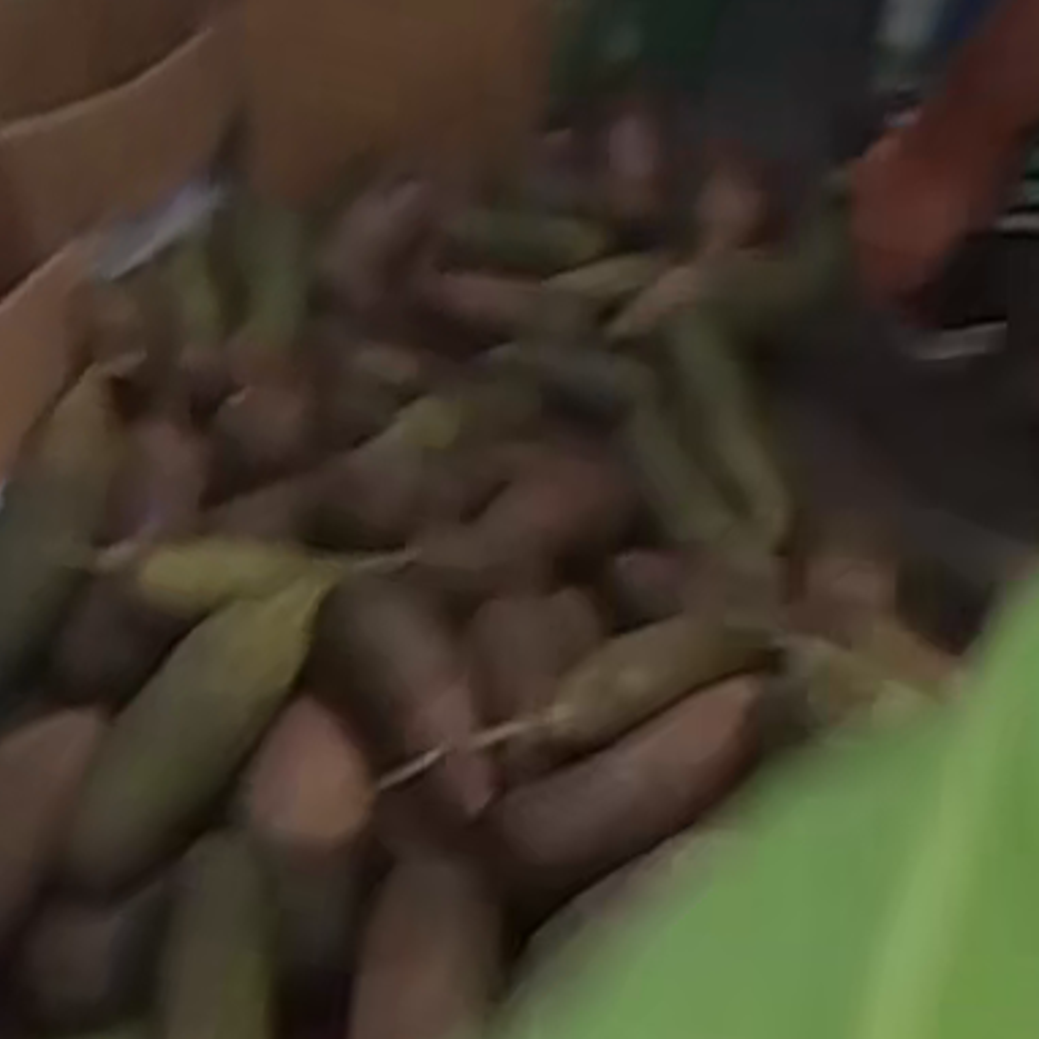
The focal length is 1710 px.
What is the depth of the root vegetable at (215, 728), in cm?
86.2
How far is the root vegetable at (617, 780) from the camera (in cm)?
87.0
